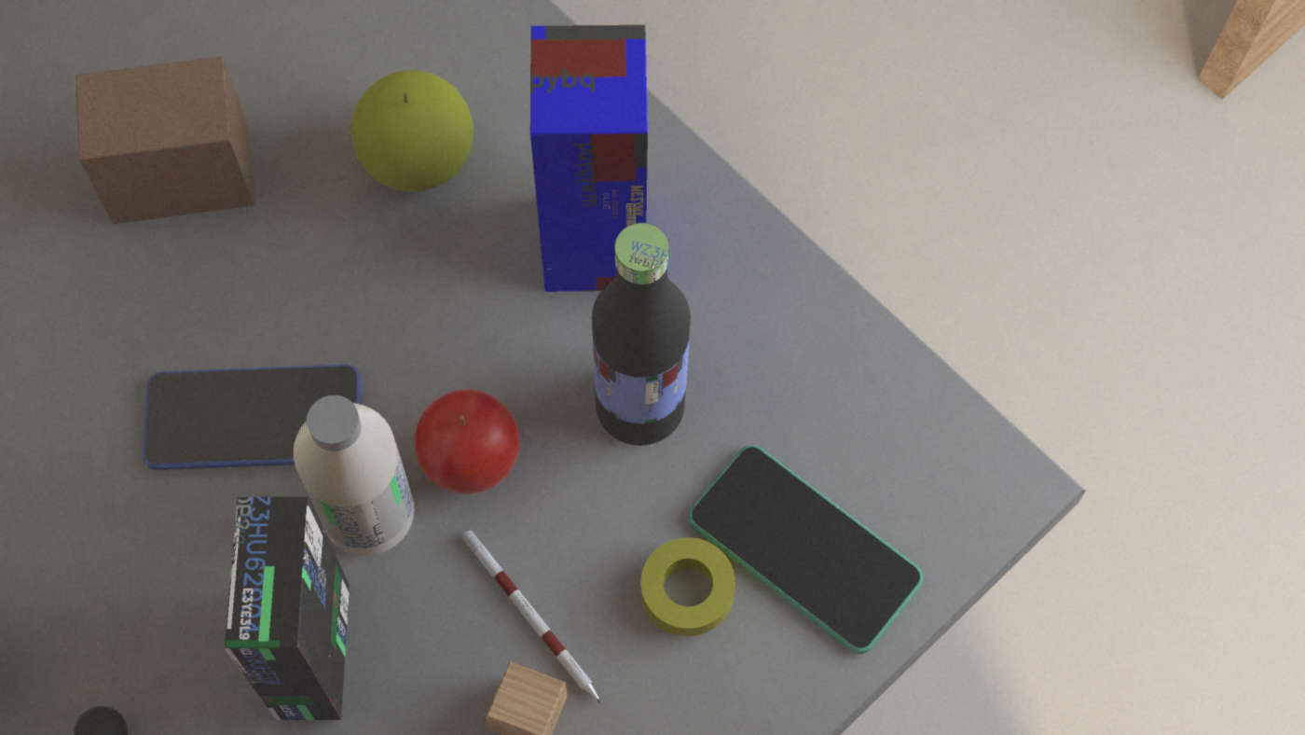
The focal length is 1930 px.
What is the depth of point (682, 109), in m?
2.293
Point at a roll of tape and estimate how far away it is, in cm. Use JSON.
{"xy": [697, 560], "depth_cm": 123.0}
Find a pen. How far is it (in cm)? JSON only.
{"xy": [530, 614], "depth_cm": 122.6}
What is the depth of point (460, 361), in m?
1.304
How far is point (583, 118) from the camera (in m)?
1.134
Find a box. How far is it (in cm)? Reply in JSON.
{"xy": [587, 147], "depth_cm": 114.6}
